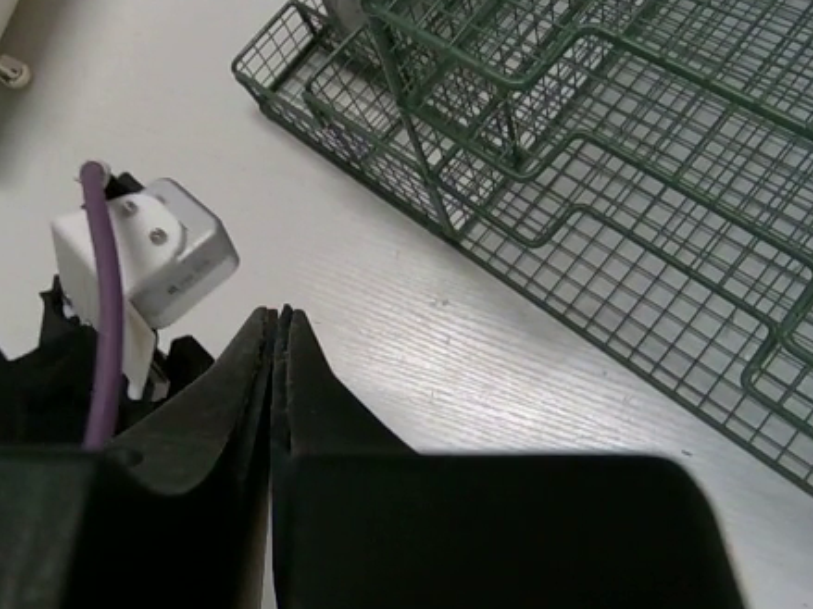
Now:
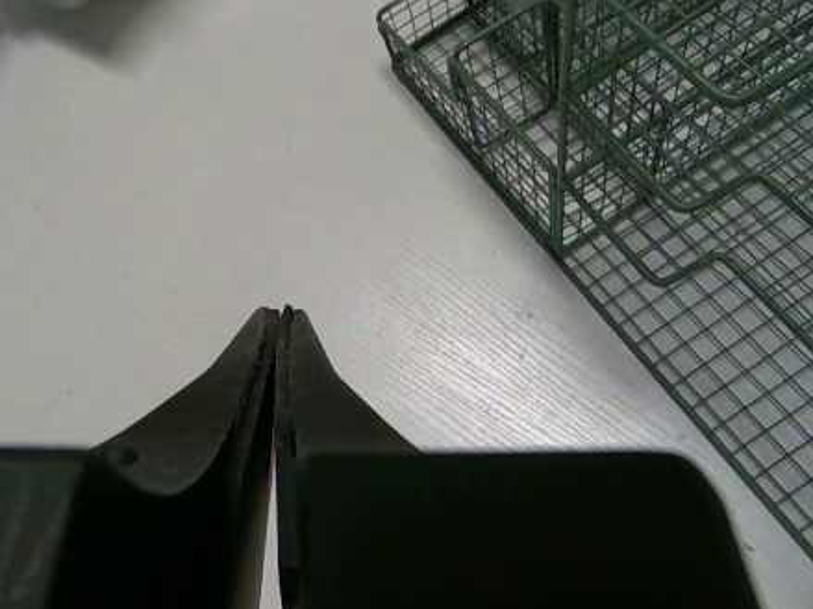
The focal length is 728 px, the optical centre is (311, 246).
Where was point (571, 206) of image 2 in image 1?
[446, 197]
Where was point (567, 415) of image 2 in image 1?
[501, 383]
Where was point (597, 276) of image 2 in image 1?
[493, 250]
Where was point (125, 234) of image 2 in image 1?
hidden
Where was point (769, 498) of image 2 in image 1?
[691, 404]
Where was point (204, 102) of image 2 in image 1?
hidden
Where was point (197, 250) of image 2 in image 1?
hidden
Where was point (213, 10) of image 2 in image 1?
[81, 99]
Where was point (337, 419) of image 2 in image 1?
on the gripper
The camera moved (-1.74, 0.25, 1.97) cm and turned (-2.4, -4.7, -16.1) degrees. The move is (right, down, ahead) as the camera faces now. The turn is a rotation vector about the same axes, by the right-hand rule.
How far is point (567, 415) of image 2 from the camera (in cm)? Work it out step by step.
Same point in image 1: (501, 383)
Lens distortion: small
Without the rotation = (501, 383) rotated by (2.4, 4.7, 16.1) degrees = (521, 411)
Disparity in x = 521 - 567 = -46 px
Pixels from centre = 521 - 311 = 210 px
Depth = (focal length * move right - pixels from centre * move ahead) / disparity = (728 * (-1.74) - 210 * 1.97) / (-46) = (-1266.72 - 413.7) / (-46) = -1680.42 / (-46) = 36.5 cm
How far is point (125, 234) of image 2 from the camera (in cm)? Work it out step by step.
Same point in image 1: hidden, so can't triangulate
Estimated depth ~ 48.2 cm
